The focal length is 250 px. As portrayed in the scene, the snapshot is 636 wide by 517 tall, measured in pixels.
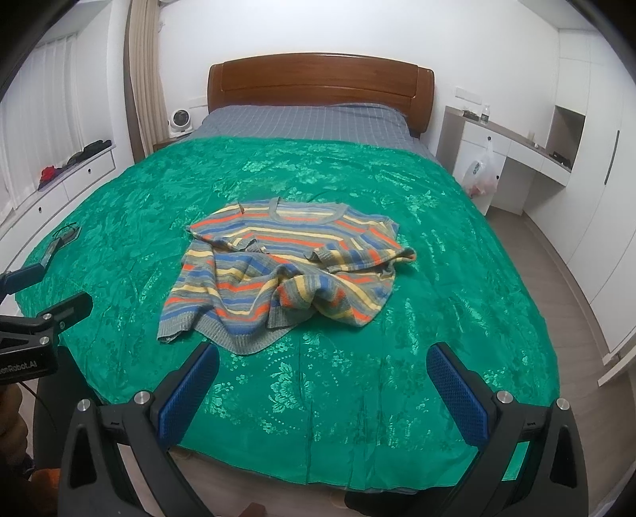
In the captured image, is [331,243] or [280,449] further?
[331,243]

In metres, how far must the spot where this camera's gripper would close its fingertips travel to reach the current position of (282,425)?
0.182

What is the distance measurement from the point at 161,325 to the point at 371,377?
0.987 feet

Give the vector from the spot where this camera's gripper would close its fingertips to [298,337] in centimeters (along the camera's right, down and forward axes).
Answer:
(-3.1, 4.8, 18.5)

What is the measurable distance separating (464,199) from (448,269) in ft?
1.504

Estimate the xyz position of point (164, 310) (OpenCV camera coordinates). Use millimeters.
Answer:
(-238, 57, 314)

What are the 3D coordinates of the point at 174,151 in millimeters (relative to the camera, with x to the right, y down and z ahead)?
(-775, -641, 1004)

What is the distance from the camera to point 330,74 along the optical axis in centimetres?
139.5

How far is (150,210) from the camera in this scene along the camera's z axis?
21.49 inches

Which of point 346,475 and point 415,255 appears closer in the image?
point 346,475

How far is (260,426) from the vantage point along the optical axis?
0.236 meters

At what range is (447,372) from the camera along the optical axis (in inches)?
3.51

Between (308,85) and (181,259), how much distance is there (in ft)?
5.773

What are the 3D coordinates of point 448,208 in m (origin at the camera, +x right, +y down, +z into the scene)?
(0.351, -0.177, 0.594)

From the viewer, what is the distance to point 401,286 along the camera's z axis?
393mm

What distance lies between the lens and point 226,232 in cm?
45.4

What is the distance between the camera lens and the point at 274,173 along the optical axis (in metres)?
0.724

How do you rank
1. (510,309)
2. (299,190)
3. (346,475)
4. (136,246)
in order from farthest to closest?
1. (299,190)
2. (136,246)
3. (510,309)
4. (346,475)

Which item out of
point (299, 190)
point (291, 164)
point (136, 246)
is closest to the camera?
point (136, 246)

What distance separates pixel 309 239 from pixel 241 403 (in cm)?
31.4

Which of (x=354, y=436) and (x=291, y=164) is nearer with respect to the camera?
(x=354, y=436)

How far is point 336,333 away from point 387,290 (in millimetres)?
110

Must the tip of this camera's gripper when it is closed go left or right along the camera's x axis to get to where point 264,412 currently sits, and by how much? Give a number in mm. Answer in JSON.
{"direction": "left", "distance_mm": 68}

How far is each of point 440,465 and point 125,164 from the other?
112.74 inches

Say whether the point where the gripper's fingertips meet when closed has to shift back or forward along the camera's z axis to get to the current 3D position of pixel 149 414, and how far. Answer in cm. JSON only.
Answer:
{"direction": "back", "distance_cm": 7.3}

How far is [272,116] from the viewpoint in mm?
1382

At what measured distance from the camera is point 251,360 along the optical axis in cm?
28.8
